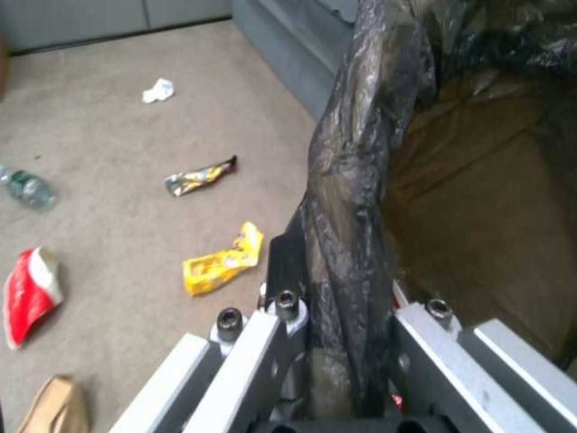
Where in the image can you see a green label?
[18,180]

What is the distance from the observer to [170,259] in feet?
2.103

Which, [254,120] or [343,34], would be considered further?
[254,120]

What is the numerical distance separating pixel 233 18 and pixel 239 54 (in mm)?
276

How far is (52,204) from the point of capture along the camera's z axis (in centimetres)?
72.9

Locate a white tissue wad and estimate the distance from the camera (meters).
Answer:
[158, 90], 1.055 meters

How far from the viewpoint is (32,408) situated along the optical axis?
446 mm

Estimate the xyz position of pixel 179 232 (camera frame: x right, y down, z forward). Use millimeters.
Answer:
(-252, 28, 686)

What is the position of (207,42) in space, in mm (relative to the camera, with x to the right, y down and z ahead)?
(-362, -581, 1322)

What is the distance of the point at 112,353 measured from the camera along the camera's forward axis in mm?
514

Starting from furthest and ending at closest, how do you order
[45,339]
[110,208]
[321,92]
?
1. [321,92]
2. [110,208]
3. [45,339]

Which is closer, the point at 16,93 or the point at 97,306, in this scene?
the point at 97,306

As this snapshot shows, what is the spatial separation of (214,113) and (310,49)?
1.144ft

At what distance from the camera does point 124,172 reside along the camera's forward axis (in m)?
0.802

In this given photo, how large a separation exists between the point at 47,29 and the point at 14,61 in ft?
0.529

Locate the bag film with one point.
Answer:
(349, 240)

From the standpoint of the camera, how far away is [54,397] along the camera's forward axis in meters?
0.454

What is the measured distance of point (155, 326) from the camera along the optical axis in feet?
1.807

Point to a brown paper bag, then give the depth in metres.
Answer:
(53, 409), 0.444 metres

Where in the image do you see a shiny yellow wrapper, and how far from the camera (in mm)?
(223, 265), 617 mm

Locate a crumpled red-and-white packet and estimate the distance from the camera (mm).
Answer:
[29, 295], 551 mm

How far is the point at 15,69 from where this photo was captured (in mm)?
1095

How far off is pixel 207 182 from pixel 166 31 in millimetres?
913
